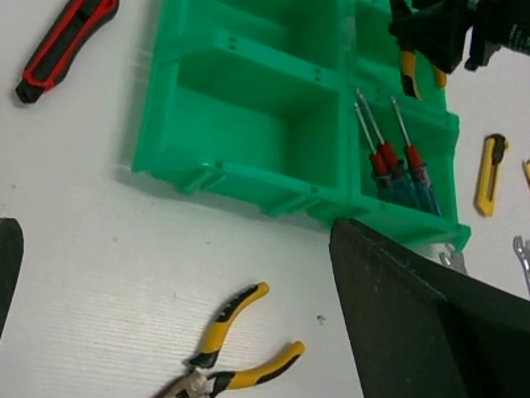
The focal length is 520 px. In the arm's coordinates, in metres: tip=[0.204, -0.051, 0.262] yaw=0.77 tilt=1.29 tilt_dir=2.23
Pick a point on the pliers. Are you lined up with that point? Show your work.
Pliers: at (198, 384)
Spot straight below the gripper: (55, 322)
Gap right in the image ≈ 0.113 m
Gap up in the image ≈ -0.044 m
Image right, in the arm's axes = (cos(yaw), sin(yaw)) = (cos(0.77), sin(0.77)) = (0.718, 0.696)
Image up, in the arm's axes = (-sin(yaw), cos(yaw)) = (-0.696, 0.718)
Move = gap right × image right + gap up × image up = 0.113 × (0.718, 0.696) + (-0.044) × (-0.696, 0.718) = (0.112, 0.047) m
New position = tip + move = (0.204, -0.051) + (0.112, 0.047) = (0.316, -0.004) m
Length of the move = √(0.112² + 0.047²) = 0.121 m
Lined up (within 0.02 m)? 0.121 ≥ 0.02, so no
